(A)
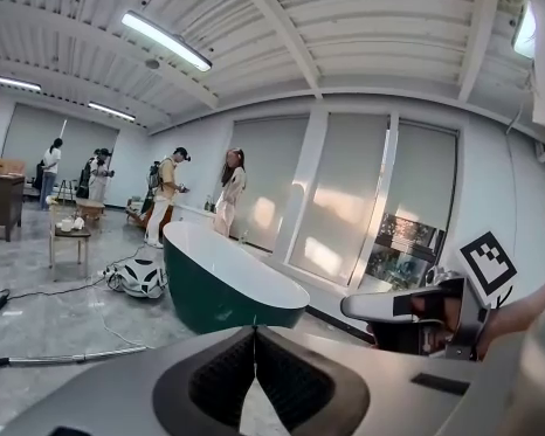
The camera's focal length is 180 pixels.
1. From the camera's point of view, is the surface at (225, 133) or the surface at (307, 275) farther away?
surface at (225, 133)
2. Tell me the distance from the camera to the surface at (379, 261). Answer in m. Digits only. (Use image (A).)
1.88
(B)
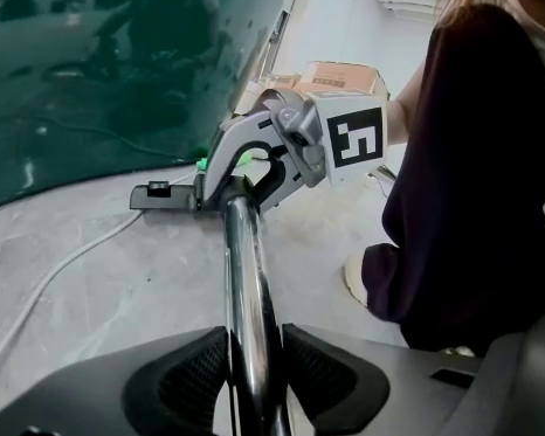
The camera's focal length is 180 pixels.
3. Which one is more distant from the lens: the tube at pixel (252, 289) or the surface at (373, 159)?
surface at (373, 159)
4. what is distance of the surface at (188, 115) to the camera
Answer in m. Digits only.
0.37
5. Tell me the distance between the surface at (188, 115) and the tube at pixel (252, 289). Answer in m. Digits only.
0.44
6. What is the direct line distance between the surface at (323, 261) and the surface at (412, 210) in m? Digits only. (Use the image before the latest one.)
1.18
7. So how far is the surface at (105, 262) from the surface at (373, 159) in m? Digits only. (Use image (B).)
0.34
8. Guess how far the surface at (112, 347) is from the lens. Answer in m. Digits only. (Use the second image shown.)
0.10
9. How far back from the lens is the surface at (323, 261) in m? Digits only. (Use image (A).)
2.08
